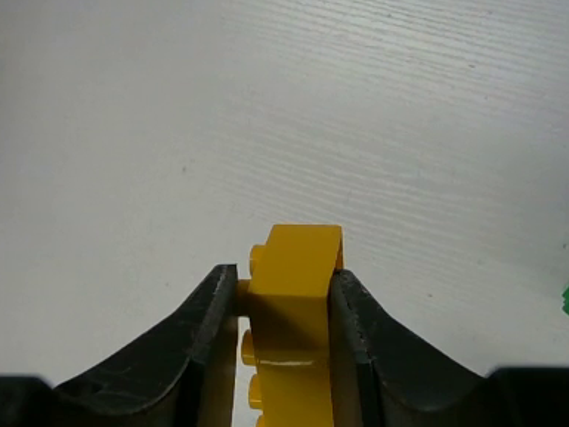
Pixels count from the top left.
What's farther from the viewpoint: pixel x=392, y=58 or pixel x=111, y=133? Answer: Pixel x=111, y=133
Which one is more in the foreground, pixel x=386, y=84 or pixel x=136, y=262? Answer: Pixel x=386, y=84
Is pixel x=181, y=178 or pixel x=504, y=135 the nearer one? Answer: Pixel x=504, y=135
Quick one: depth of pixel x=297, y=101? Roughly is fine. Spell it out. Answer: Three hundred six millimetres
